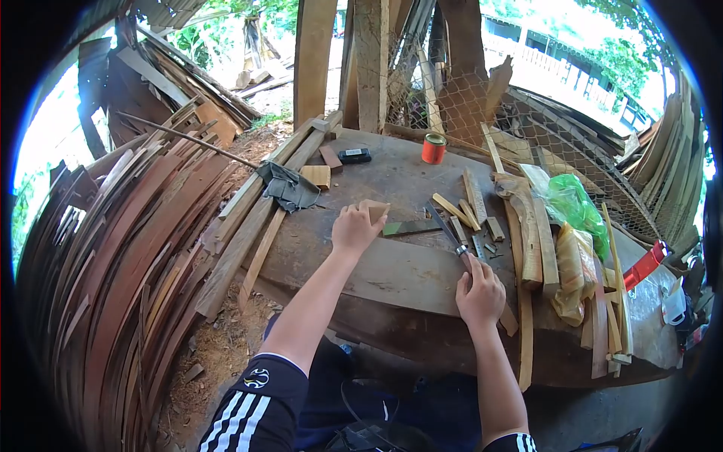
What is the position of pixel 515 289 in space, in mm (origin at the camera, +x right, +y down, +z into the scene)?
(371, 140, 474)

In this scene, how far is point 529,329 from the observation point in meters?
0.387

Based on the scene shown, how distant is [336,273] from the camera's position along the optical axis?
42.1cm

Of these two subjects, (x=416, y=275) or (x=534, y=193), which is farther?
(x=534, y=193)

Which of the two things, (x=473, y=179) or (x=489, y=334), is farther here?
(x=473, y=179)

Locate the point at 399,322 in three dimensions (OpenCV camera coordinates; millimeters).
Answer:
(70, 185, 457)

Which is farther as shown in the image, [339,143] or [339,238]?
[339,143]

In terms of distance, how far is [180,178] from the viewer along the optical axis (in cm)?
129.1

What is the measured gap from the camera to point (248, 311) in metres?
1.178

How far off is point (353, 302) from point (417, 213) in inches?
11.44

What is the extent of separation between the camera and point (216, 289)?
1.400 feet

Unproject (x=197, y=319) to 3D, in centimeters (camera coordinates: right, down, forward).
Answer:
(-101.6, 52.0, 105.6)

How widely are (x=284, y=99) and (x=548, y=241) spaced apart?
3.799m

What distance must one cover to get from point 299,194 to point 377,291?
13.67 inches

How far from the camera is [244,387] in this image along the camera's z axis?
0.688 ft

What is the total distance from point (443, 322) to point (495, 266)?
0.668 ft

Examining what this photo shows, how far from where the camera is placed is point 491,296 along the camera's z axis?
380 millimetres

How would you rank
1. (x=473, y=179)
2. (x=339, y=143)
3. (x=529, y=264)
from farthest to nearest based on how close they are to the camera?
(x=339, y=143) > (x=473, y=179) > (x=529, y=264)

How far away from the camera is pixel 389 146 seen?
0.807m

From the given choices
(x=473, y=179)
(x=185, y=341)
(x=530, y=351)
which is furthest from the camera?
(x=185, y=341)

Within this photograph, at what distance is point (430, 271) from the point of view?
0.481 m

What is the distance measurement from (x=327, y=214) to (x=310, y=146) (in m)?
0.304

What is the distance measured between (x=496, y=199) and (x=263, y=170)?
750mm
